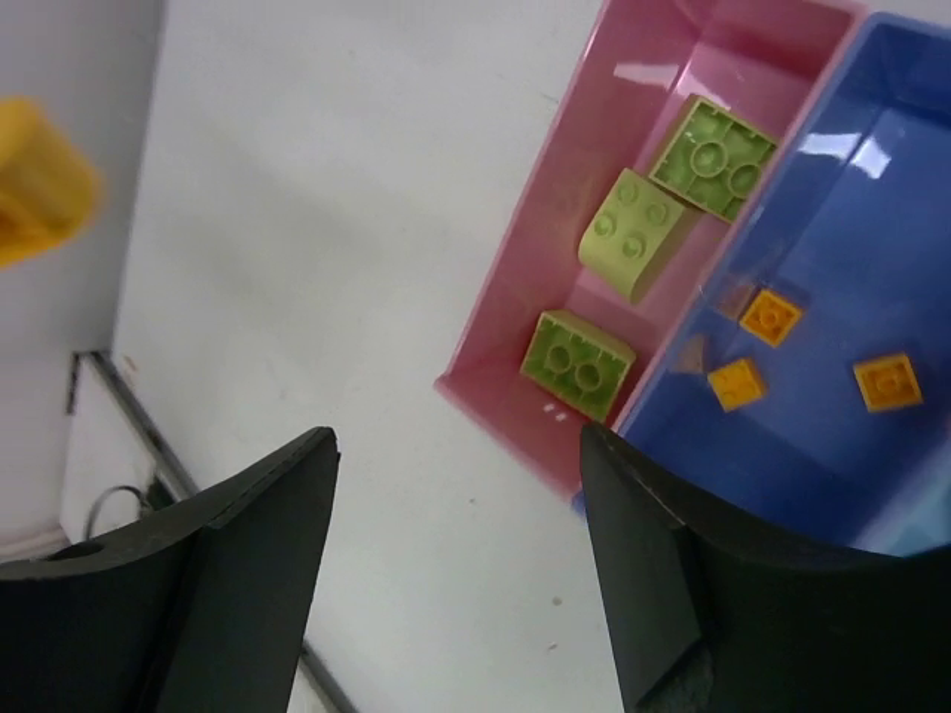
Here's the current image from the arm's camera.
If I wanted my jaws lined up with the lime green brick at (575, 360), how far would I slide sideways? Reply in plain English.
48 millimetres to the right to line up with the lime green brick at (575, 360).

Is the small orange brick at (886, 379) on the gripper's right or left side? Reply in plain English.
Right, no doubt.

What distance is the lime green brick at (575, 360) from the camera at? Reply in plain English.
I'd estimate 258 millimetres.

How far must the end effector move forward until its tips are level with the small orange brick at (886, 379)? Reply in plain English.
41 millimetres in the pointing direction.

